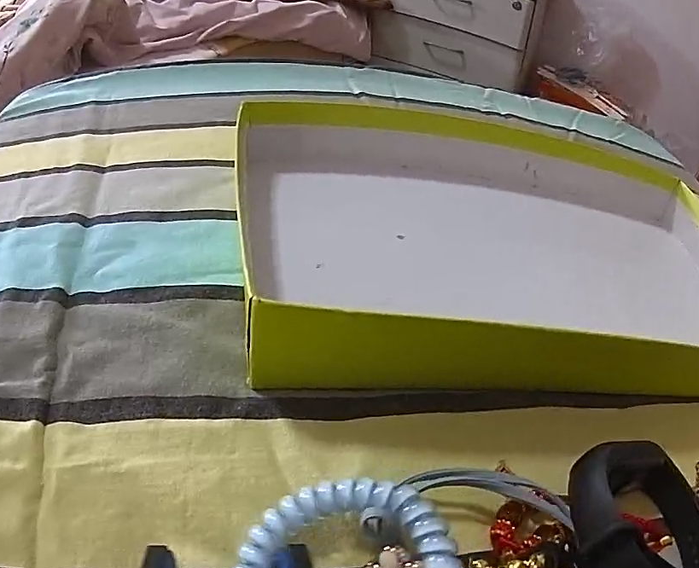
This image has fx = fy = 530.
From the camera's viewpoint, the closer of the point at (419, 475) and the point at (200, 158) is the point at (419, 475).
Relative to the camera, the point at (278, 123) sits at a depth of 252 mm.
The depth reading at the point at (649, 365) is 168 mm.
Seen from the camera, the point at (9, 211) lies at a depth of 205 mm.
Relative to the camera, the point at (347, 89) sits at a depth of 363 mm.
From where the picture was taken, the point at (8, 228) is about 193 mm away.
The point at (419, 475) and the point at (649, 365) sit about 100 mm from each other.
